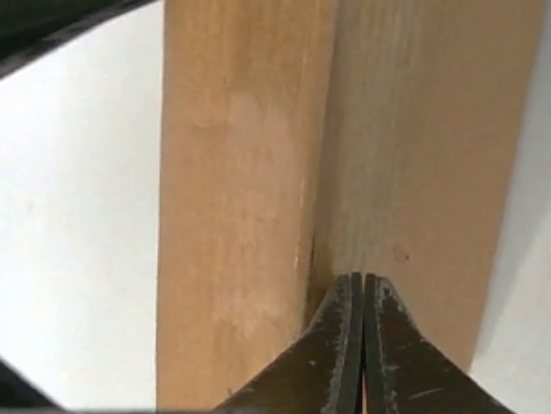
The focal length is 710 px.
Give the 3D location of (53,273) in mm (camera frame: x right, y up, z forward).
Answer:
(-105, -32, 355)

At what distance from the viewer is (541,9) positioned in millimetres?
195

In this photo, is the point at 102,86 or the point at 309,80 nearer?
the point at 309,80

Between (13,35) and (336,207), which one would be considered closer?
(336,207)

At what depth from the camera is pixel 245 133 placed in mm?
140

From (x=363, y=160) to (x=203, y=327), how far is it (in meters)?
0.051

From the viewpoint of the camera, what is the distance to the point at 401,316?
11.3 cm

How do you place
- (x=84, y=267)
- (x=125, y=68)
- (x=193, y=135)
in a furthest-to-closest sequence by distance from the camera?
(x=84, y=267), (x=125, y=68), (x=193, y=135)

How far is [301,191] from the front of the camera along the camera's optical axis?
0.440 ft

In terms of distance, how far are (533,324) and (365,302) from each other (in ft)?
0.395

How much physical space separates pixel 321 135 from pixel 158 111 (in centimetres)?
17.1

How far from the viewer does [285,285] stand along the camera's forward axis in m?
0.141

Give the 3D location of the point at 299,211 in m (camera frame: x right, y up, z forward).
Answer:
(0.005, -0.001, 0.135)

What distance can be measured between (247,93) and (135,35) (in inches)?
6.48

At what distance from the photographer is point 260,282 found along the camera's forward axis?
145mm

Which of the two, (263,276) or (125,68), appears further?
(125,68)

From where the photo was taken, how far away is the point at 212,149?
5.78 inches

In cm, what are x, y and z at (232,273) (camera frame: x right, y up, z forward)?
(-0.8, -1.4, 14.9)

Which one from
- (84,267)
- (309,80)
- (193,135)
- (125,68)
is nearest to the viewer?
(309,80)

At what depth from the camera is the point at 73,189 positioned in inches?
13.05

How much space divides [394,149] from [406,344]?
6.2 centimetres

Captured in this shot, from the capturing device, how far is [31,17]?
0.547 ft

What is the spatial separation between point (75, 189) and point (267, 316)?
0.207m
